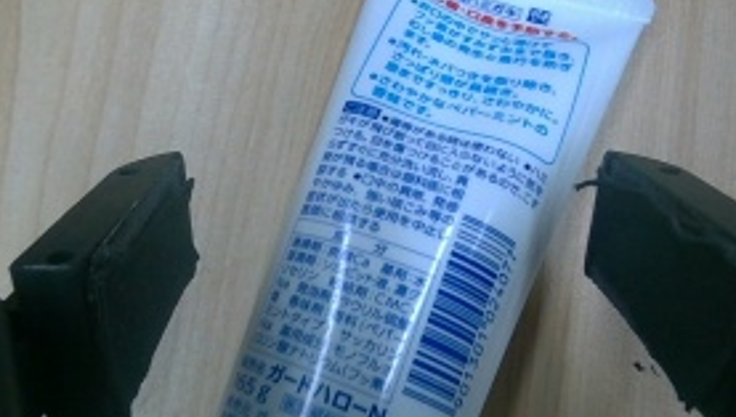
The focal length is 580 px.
Input: What's the camera's distance to the white printed toothpaste tube at (x=426, y=264)?
(1) 11 centimetres
(2) 43 centimetres
(3) 22 centimetres
(4) 86 centimetres
Output: (1)
Input: Depth estimate for the point at (x=240, y=274), please.
(1) 13 centimetres
(2) 8 centimetres
Output: (1)
Input: Given the point at (x=445, y=3) and the point at (x=349, y=359), return the one farther from the camera.
(1) the point at (x=445, y=3)
(2) the point at (x=349, y=359)
Output: (1)
Input: Distance of the point at (x=381, y=288) from the lens?
(1) 11 centimetres
(2) 22 centimetres
(3) 15 centimetres
Output: (1)
Input: which one is more distant the point at (x=336, y=219) or the point at (x=57, y=155)
(1) the point at (x=57, y=155)
(2) the point at (x=336, y=219)
Output: (1)
Input: Find the depth of the point at (x=120, y=65).
(1) 8 centimetres
(2) 4 centimetres
(3) 14 centimetres
Output: (3)
Input: How far is the point at (x=381, y=288) located from the white printed toothpaste tube at (x=426, y=264)?
(1) 4 centimetres
(2) 2 centimetres
(3) 7 centimetres
(4) 1 centimetre
Output: (4)
